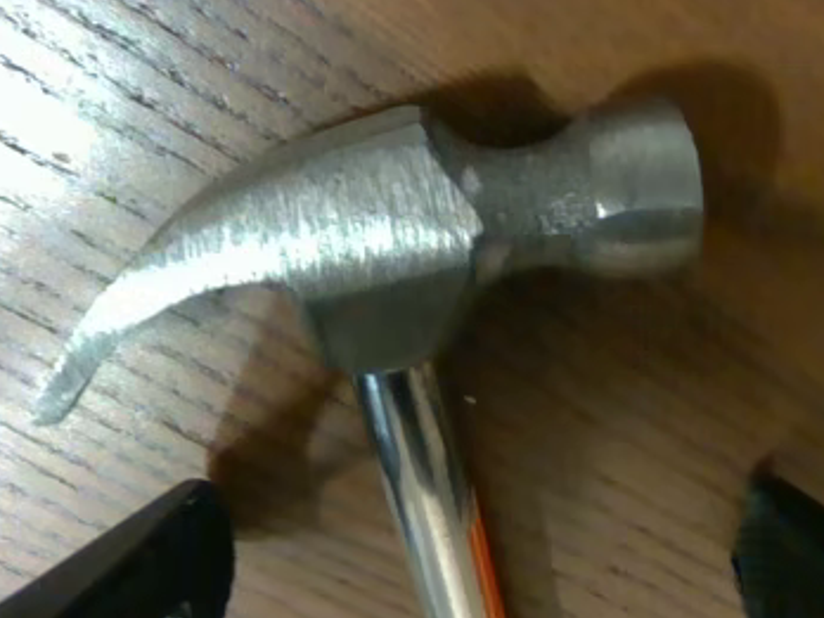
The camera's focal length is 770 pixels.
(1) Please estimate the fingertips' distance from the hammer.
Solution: 4.7 centimeters
